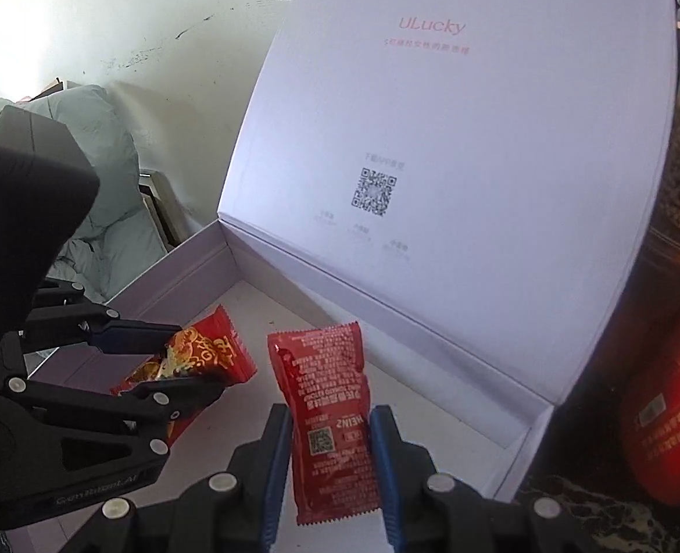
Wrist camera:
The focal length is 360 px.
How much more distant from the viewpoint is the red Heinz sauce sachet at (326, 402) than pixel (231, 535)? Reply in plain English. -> The front-to-back separation from pixel (231, 535) back to the red Heinz sauce sachet at (326, 402) is 5.9 cm.
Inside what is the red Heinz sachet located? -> An open white box
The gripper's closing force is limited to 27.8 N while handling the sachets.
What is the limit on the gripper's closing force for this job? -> The closing force is limited to 27.8 N.
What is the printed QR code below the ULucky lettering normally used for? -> Scanning to open a link
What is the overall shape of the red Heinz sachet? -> Rectangular
